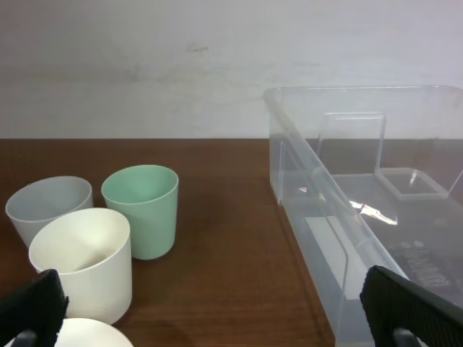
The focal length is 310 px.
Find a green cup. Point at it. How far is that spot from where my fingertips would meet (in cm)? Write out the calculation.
Where the fingertips would meet: at (213, 285), depth ~ 9.5 cm
Green cup: at (140, 188), depth ~ 35.5 cm
Forward = object depth - fingertip depth = 35.5 - 9.5 = 26.0 cm
Right of the fingertips ~ -8.5 cm
Down from the fingertips ~ -1.8 cm
Total distance = sqrt(forward**2 + right**2 + down**2) = sqrt(26.0**2 + (-8.5)**2 + (-1.8)**2) = 27.4 cm
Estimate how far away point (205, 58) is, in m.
0.56
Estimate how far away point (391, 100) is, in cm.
44.6
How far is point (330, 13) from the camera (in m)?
0.52
